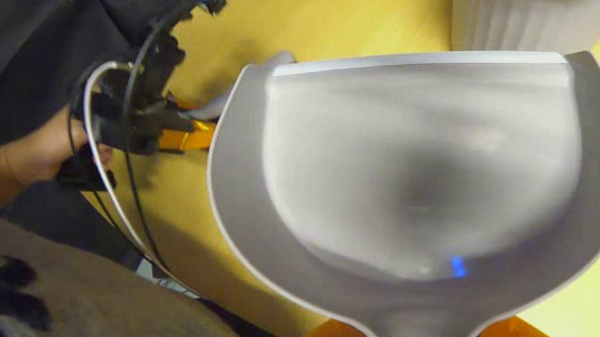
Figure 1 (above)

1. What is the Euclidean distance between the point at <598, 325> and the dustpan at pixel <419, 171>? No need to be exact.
295 mm
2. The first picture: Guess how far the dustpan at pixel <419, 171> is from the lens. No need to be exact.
150 mm
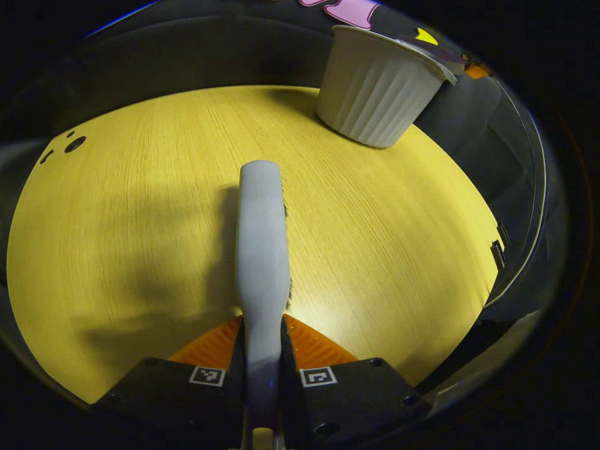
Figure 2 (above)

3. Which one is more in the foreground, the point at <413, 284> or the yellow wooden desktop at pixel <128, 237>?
the yellow wooden desktop at pixel <128, 237>
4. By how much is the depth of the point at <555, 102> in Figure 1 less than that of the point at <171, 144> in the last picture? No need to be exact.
63 mm
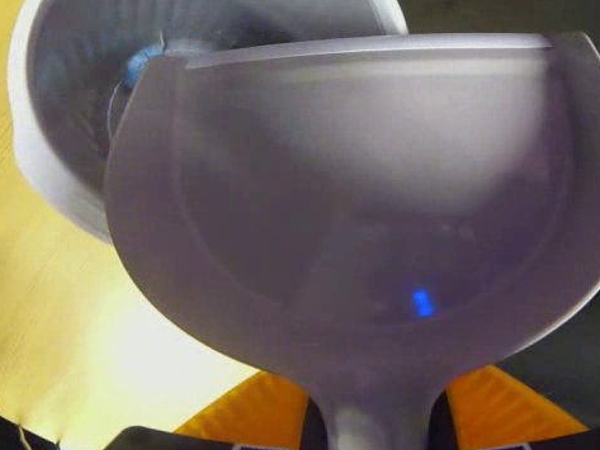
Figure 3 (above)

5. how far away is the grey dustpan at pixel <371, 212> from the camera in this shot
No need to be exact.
161 mm
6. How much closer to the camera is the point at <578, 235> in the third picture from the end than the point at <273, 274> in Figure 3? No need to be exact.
67 mm
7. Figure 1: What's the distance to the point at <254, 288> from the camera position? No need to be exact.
357 mm
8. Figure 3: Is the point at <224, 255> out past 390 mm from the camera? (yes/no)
no
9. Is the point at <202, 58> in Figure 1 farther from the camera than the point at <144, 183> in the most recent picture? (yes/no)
yes
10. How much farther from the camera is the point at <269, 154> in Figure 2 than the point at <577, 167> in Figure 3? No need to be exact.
83 mm
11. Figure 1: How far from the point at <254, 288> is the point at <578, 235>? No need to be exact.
338 mm
